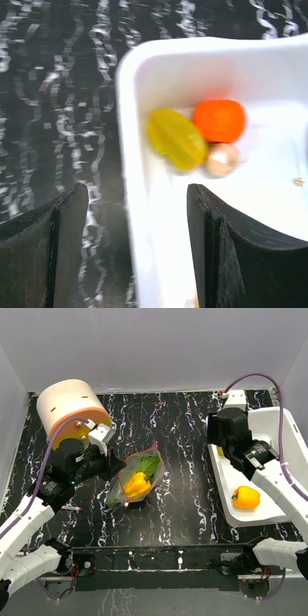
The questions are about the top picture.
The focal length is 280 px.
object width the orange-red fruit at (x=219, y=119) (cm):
7.1
